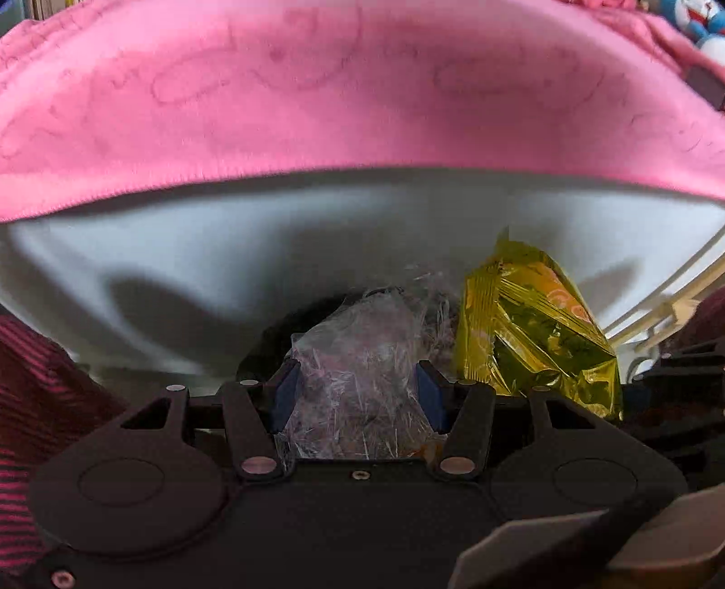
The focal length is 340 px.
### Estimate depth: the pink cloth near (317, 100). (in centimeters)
14.7 cm

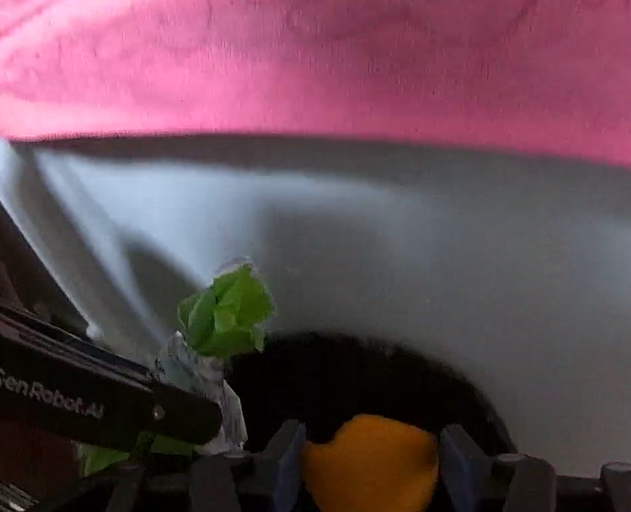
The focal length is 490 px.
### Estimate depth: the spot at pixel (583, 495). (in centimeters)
7.5 cm

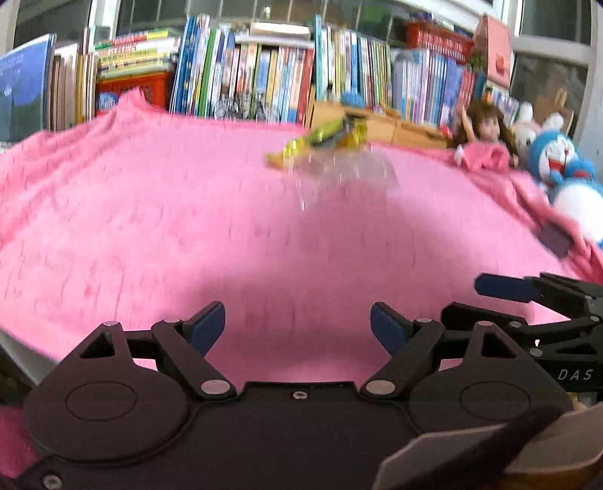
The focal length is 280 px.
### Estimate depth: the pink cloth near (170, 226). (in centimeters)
25.9 cm

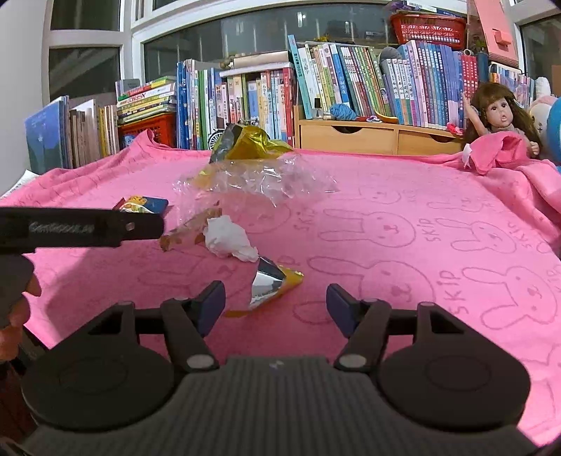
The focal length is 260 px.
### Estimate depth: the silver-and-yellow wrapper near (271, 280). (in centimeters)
16.8 cm

